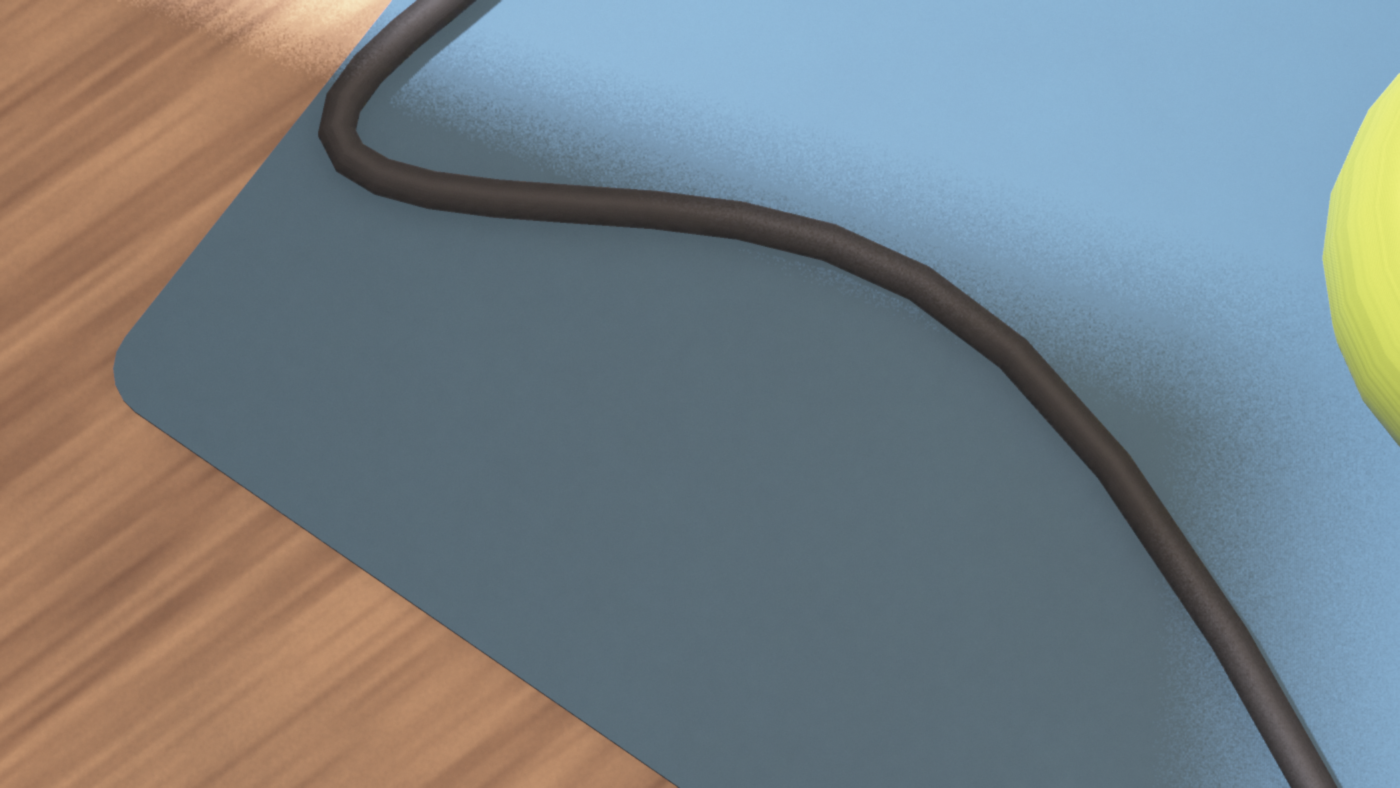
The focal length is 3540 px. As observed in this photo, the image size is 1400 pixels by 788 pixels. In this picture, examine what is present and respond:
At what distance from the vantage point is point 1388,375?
508mm

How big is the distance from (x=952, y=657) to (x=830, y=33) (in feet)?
0.344

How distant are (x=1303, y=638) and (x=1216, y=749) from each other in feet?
0.073

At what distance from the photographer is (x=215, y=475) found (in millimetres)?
549

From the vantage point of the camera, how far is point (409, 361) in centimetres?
55.3

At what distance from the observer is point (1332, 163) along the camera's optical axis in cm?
56.5

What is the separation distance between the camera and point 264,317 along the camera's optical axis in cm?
55.5

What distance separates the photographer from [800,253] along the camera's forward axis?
21.89 inches

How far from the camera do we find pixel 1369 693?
53.8cm

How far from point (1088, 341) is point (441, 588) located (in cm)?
10.8

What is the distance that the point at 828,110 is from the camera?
1.860 feet

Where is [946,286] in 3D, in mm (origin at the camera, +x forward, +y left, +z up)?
(552, -38, 17)

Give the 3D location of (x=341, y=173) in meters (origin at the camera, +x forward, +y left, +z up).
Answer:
(0.560, 0.057, 0.035)

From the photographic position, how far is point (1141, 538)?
0.541 m

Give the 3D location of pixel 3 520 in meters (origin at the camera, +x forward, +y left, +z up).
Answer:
(0.546, 0.107, -0.020)

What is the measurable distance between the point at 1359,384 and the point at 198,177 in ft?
0.607

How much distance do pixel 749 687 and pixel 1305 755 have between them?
0.084 m

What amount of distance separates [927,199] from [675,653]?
84 millimetres
